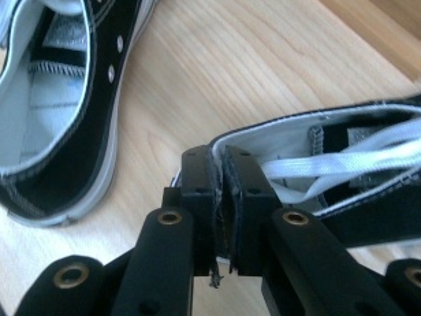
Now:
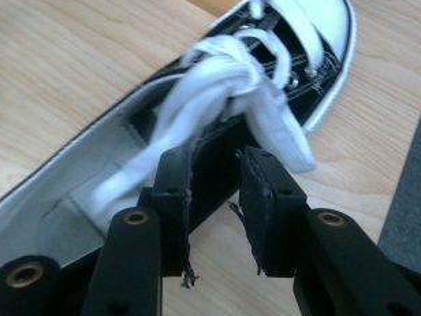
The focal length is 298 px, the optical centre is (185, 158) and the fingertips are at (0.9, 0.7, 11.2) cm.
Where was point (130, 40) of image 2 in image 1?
[309, 74]
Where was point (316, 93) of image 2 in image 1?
out of view
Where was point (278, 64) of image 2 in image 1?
out of view
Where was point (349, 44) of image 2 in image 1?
out of view
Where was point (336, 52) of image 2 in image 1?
out of view
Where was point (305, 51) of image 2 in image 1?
out of view
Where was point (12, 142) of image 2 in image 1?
[185, 139]
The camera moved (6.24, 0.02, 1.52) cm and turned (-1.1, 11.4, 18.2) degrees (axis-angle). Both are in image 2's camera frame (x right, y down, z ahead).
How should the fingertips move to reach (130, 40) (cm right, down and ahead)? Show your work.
Same point in image 1: (309, 74)
Lens distortion: small
With the camera's turn undone = (309, 74) rotated by (1.1, -11.4, -18.2) degrees = (214, 48)
Parallax in x = 214 - 130 = 84 px
Pixels from centre = 214 - 185 = 29 px
Depth = (focal length * move right - pixels from centre * move ahead) / parallax = (298 * 6.24 - 29 * 1.52) / 84 = (1859.52 - 44.08) / 84 = 1815.44 / 84 = 21.6 cm
Right of the camera = (x - centre x) * depth / focal length = (130 - 185) * 21.6 / 298 = -4.0 cm
Down from the camera = (y - centre y) * depth / focal length = (40 - 158) * 21.6 / 298 = -8.6 cm
From the fingertips = (right, down, depth) - fingertips = (-4.0, -8.6, 21.6) - (0.9, 0.7, 11.2) = (-4.9, -9.3, 10.4) cm
Is that point where the fingertips would close? no
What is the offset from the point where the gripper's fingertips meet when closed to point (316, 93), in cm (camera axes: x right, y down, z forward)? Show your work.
Same point in image 1: out of view, so can't triangulate
Depth: about 18.1 cm
Right of the camera = (x - centre x) * depth / focal length = (316 - 185) * 18.1 / 298 = 8.0 cm
Down from the camera = (y - centre y) * depth / focal length = (93 - 158) * 18.1 / 298 = -3.9 cm
From the fingertips = (right, down, depth) - fingertips = (8.0, -3.9, 18.1) - (0.9, 0.7, 11.2) = (7.1, -4.6, 6.9) cm
Is that point where the fingertips would close? no
